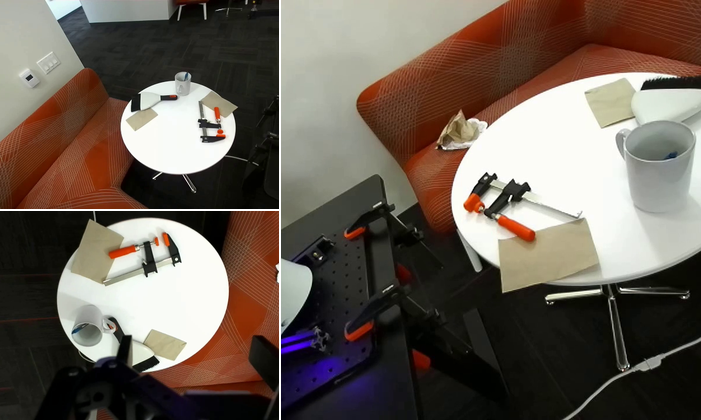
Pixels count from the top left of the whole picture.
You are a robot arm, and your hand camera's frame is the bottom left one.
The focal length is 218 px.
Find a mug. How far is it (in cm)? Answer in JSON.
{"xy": [88, 313], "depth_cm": 67.9}
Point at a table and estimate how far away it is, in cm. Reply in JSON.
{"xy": [186, 306], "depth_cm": 79.9}
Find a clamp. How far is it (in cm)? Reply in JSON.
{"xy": [150, 260], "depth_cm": 67.1}
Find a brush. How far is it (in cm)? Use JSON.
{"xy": [142, 353], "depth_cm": 84.0}
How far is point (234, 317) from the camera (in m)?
1.175
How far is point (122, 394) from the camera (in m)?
0.098
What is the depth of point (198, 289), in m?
0.772
